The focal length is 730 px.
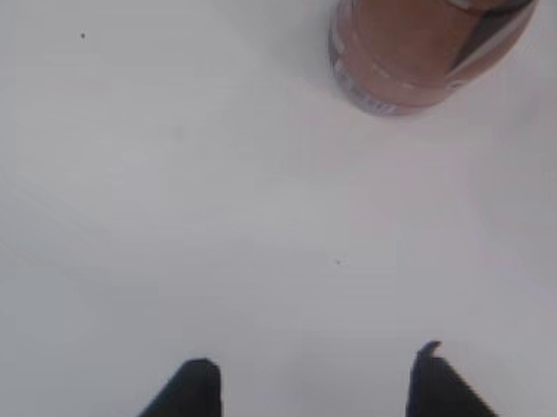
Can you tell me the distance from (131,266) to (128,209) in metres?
0.022

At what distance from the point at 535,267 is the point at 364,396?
0.090m

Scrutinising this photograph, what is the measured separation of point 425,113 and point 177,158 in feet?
0.343

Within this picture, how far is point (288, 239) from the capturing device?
11.73 inches

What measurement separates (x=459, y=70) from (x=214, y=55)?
4.37 inches

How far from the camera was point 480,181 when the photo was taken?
306 millimetres

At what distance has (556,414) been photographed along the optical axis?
0.303 meters

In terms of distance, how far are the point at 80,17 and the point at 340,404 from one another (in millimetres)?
187

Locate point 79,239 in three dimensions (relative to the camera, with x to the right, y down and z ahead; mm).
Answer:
(-78, 12, 291)

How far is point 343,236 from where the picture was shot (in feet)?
0.984

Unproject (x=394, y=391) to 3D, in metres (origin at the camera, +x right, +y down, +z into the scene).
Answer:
(0.048, 0.075, 0.298)

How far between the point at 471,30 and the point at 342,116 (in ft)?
0.334

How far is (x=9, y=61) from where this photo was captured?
0.292 m

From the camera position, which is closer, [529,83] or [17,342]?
[17,342]

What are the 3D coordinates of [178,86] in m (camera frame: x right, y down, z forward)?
(-0.040, -0.049, 0.298)

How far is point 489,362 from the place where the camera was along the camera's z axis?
0.302 meters

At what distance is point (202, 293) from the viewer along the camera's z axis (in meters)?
0.294

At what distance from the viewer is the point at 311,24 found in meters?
0.303

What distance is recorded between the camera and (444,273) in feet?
0.992
